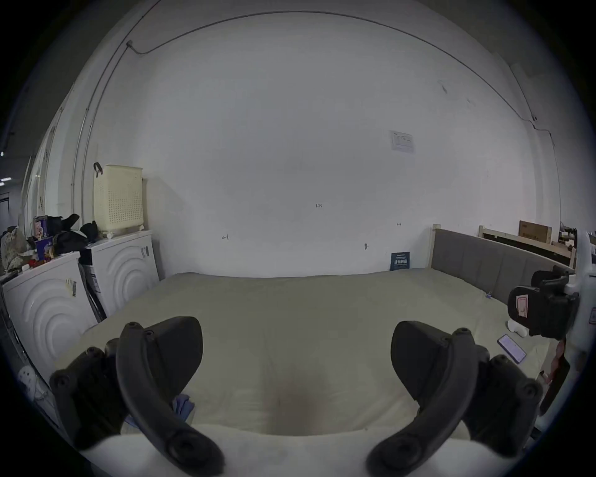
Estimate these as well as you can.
Question: What depth would a depth sensor at the camera report for pixel (x=440, y=175) (centimetres)?
Answer: 109.0

Question: Answer this for the image: pixel (x=403, y=125) closer to the camera than pixel (x=417, y=313)? (Y/N)
Answer: N

Question: I want to know how far pixel (x=277, y=133) is from the camera. (in centimetres)
Answer: 104.1

